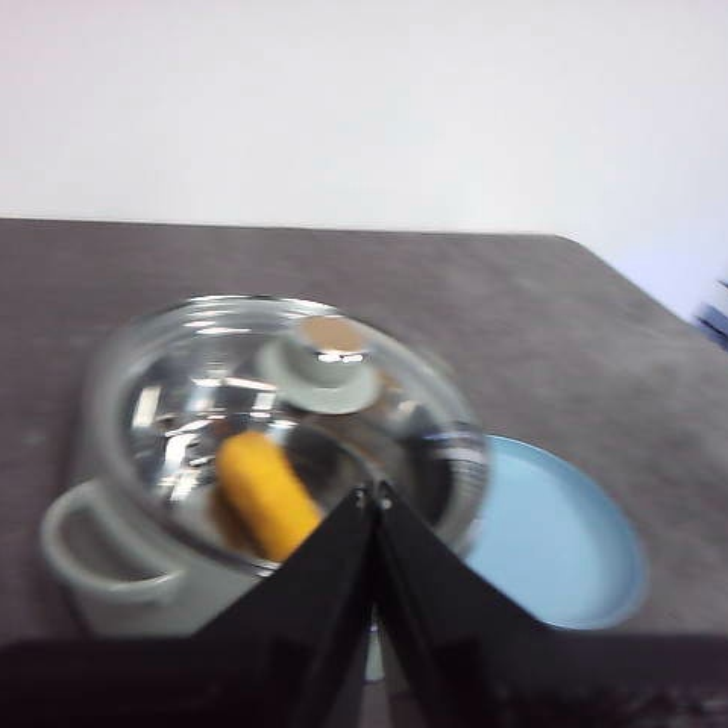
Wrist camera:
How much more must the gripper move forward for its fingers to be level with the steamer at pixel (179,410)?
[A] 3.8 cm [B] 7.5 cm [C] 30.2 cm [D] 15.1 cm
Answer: C
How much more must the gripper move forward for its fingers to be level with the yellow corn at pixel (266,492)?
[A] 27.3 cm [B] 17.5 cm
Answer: A
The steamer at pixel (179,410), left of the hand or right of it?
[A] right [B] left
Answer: B
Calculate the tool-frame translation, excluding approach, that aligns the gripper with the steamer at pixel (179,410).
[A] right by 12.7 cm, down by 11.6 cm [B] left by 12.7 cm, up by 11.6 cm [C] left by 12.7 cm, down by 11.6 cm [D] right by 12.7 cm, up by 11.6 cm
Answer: C
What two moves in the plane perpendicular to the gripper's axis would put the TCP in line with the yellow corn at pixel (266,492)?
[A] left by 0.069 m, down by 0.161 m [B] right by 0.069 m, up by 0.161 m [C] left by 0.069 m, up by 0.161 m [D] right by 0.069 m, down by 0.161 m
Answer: A
